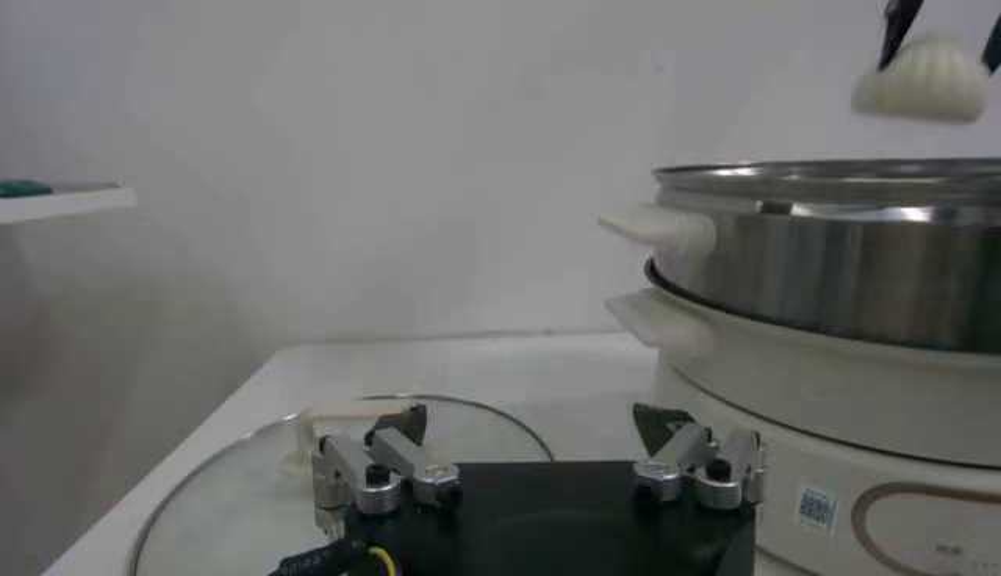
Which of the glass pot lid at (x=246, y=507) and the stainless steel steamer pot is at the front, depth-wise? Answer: stainless steel steamer pot
